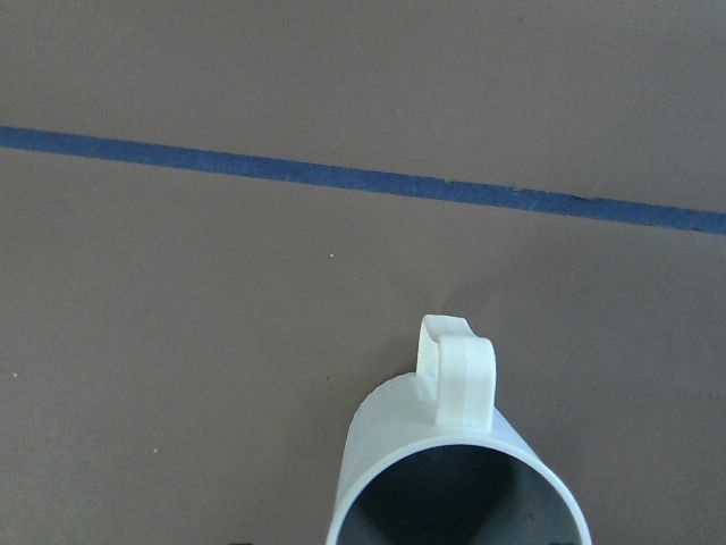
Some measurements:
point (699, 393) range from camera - 0.254 m
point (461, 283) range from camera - 0.255 m
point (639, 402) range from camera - 0.255 m
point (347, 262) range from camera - 0.256 m
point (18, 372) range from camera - 0.264 m
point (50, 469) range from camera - 0.267 m
